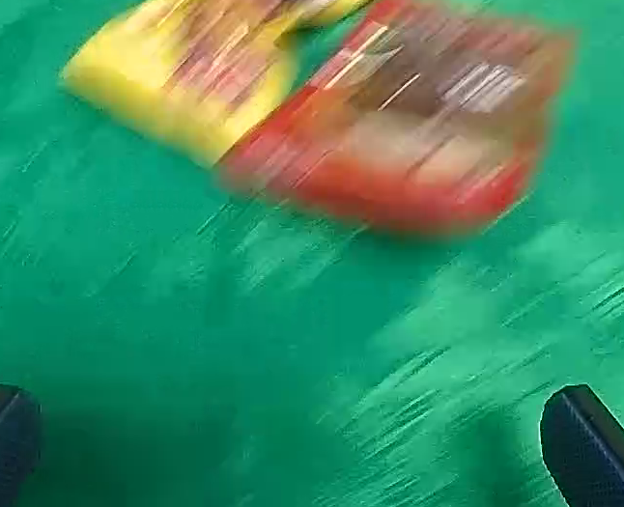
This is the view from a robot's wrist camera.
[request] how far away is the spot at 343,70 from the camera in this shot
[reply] around 18.2 cm
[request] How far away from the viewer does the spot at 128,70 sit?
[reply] around 17.2 cm
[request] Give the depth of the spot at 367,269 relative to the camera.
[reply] around 15.2 cm
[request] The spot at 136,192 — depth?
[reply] around 16.0 cm
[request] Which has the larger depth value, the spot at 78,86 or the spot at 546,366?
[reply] the spot at 78,86
